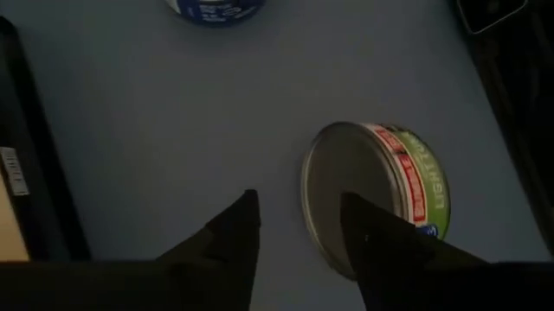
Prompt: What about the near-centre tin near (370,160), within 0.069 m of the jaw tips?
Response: yes

